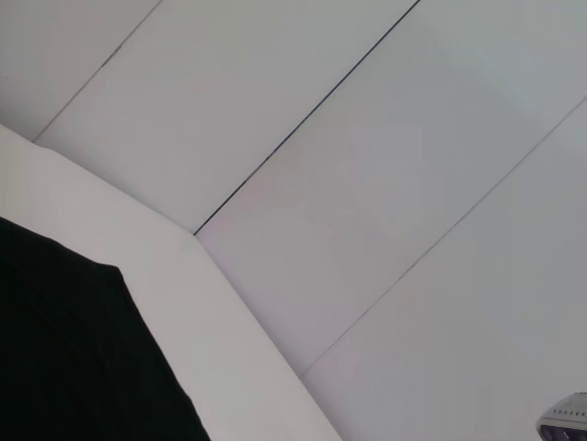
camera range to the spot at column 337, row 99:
115.2 cm.
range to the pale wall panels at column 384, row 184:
104.6 cm.
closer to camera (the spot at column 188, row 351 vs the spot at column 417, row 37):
The spot at column 188, row 351.
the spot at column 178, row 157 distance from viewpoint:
110.3 cm.
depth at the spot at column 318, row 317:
103.7 cm.
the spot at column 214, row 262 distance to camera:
118.1 cm.
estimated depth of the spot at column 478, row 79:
101.4 cm.
